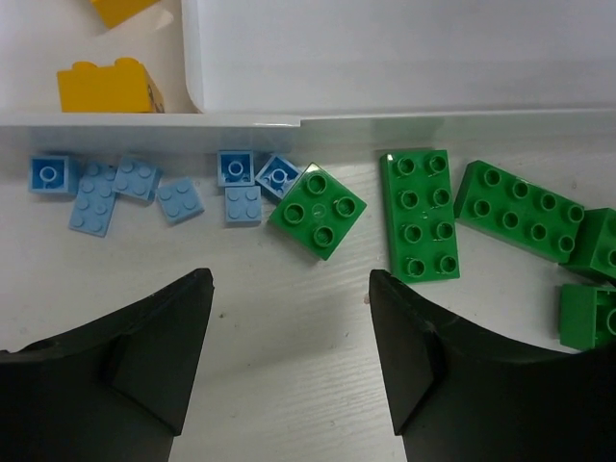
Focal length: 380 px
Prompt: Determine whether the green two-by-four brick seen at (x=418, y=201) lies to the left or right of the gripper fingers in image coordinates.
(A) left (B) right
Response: B

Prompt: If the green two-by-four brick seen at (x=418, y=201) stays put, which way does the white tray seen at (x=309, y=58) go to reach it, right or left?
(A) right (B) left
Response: A

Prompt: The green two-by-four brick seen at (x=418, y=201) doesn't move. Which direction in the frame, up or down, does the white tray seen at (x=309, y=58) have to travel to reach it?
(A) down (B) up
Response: A

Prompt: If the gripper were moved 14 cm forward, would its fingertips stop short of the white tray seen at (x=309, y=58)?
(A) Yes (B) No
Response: B

